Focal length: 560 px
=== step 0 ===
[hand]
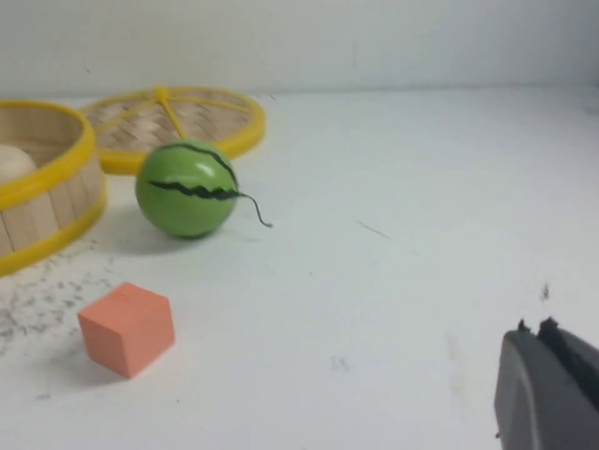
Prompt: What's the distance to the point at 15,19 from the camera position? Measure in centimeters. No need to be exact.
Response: 71

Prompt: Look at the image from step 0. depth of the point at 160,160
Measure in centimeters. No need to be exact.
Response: 41

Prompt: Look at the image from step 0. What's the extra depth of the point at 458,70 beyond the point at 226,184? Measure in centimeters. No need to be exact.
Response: 32

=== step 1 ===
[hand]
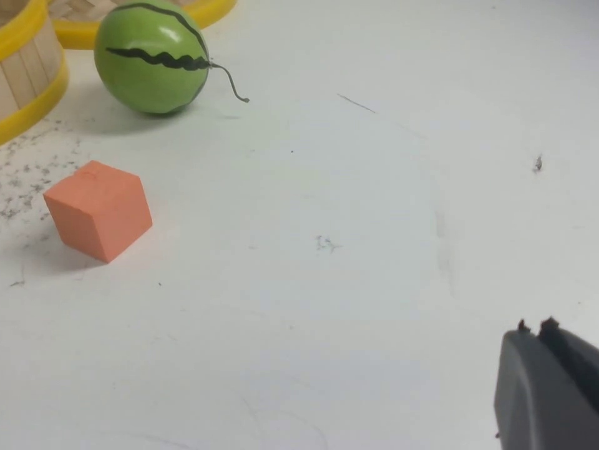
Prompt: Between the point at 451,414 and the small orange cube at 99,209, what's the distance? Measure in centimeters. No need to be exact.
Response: 19

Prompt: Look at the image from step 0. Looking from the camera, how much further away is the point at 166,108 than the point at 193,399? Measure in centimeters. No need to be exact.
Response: 30

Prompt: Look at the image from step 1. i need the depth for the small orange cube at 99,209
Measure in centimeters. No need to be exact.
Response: 29

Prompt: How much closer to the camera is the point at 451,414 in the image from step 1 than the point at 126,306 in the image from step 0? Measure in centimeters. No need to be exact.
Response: 9

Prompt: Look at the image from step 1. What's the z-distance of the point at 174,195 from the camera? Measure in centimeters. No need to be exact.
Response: 35

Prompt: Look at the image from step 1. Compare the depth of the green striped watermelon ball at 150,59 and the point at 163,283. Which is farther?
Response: green striped watermelon ball at 150,59

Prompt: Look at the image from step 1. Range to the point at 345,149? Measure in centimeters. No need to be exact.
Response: 38

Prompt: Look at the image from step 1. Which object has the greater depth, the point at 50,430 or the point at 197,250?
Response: point at 197,250

